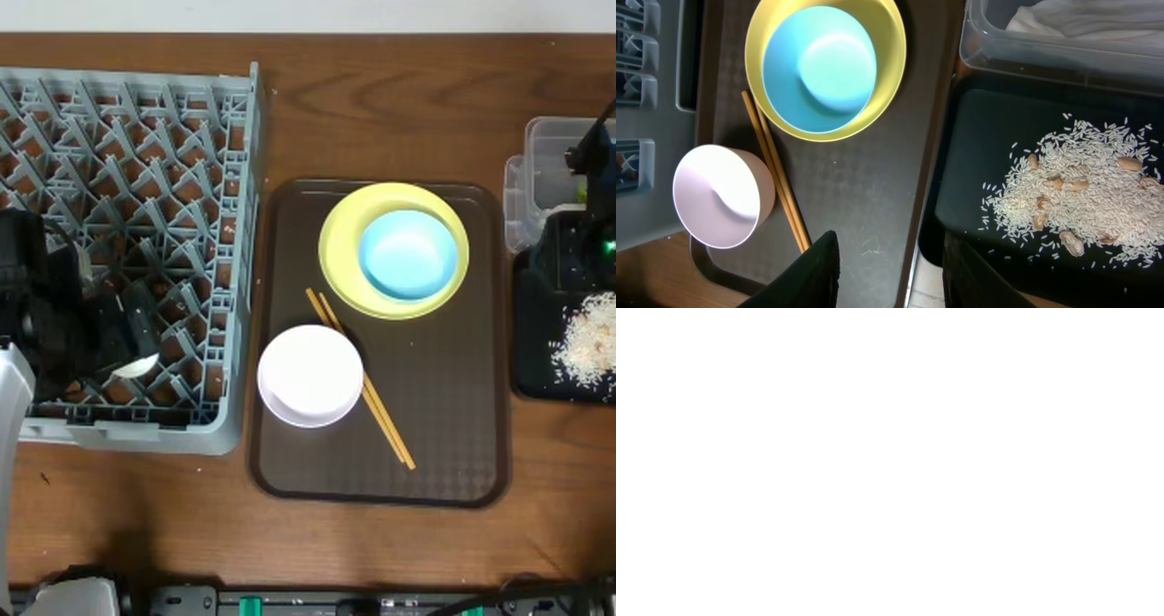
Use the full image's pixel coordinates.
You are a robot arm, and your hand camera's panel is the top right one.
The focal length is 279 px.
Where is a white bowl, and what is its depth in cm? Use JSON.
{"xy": [718, 197], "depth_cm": 36.3}
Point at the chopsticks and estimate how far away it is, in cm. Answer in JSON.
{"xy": [774, 171], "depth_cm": 33.9}
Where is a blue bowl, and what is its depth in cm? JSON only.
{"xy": [822, 64], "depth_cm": 30.9}
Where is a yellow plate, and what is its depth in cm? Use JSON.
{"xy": [886, 43], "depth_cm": 28.9}
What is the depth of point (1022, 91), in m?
0.269
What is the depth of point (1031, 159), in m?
0.273
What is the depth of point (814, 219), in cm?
33.6
